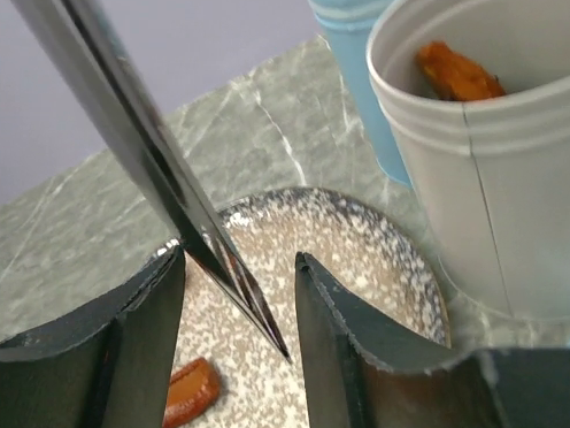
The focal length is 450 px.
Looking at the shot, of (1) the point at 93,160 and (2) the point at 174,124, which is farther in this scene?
(1) the point at 93,160

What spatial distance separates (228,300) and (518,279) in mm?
194

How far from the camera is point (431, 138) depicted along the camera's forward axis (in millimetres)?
167

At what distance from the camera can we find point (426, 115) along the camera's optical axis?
161mm

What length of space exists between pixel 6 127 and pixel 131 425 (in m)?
0.628

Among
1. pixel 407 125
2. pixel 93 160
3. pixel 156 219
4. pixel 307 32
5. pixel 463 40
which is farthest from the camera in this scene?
pixel 93 160

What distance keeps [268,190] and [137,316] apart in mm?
317

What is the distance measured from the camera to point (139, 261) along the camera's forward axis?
1.387 ft

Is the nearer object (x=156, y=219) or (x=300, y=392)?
(x=300, y=392)

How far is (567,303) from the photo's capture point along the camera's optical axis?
22.9cm

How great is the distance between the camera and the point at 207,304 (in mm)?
339

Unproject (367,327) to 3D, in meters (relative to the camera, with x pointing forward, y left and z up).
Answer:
(0.086, -0.015, -0.021)

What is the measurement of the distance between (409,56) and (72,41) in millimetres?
179

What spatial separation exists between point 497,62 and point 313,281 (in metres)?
0.186

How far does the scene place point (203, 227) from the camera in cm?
11.4

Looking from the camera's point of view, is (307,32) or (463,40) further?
(307,32)

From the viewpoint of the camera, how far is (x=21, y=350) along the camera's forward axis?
0.065 meters

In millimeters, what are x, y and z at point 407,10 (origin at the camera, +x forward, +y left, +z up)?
(211, -57, 95)

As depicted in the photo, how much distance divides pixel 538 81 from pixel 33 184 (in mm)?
654

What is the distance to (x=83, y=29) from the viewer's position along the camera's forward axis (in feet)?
0.267

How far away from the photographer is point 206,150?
0.494 metres

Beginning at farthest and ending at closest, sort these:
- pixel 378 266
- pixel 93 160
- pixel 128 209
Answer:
pixel 93 160
pixel 128 209
pixel 378 266

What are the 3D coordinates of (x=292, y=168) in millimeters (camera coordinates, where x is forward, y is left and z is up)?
(410, -6, 41)
